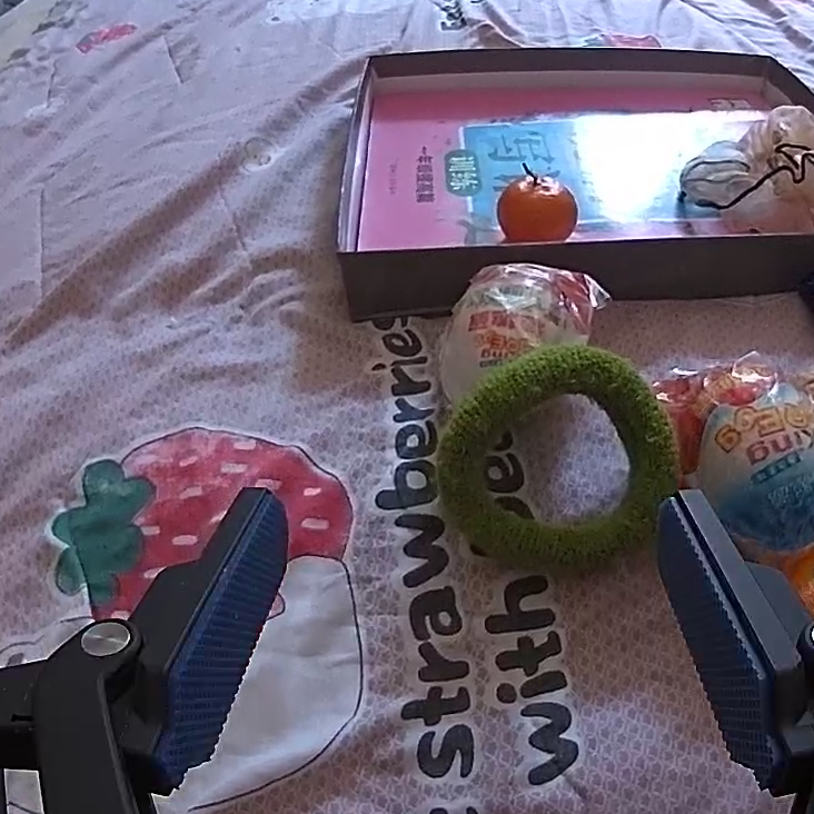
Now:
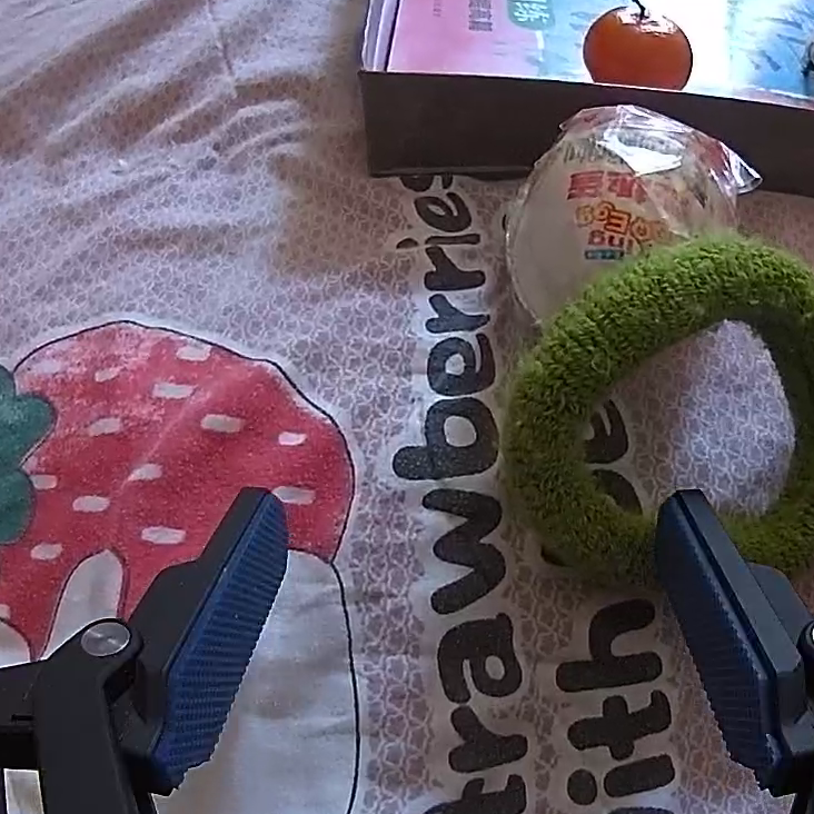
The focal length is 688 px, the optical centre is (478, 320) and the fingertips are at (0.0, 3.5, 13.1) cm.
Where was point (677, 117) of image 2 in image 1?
[555, 262]
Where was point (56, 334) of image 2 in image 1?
[148, 438]
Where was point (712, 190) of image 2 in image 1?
[564, 314]
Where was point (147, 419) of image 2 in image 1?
[219, 486]
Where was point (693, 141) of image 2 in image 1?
[554, 282]
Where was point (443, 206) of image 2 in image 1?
[401, 339]
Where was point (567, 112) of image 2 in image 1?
[475, 270]
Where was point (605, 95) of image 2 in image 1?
[505, 253]
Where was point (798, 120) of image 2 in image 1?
[654, 247]
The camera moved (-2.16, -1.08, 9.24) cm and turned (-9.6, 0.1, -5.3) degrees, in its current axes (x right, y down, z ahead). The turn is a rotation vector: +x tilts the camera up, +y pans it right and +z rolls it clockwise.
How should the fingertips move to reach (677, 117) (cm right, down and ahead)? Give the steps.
Match in image 1: (555, 262)
Lens distortion: too large to triangulate
Estimated depth ≈ 19.2 cm
Right of the camera ≈ 5.9 cm
Down from the camera ≈ -6.1 cm
From the fingertips = (right, down, depth) − fingertips = (5.9, -6.1, 19.2) − (0.0, 3.5, 13.1) = (5.9, -9.6, 6.1) cm
Between the fingers? no
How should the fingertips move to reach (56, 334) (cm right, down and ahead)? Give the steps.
Match in image 1: (148, 438)
Lens distortion: too large to triangulate
Estimated depth ≈ 15.6 cm
Right of the camera ≈ -11.1 cm
Down from the camera ≈ 0.3 cm
From the fingertips = (right, down, depth) − fingertips = (-11.1, 0.3, 15.6) − (0.0, 3.5, 13.1) = (-11.1, -3.2, 2.5) cm
Between the fingers? no
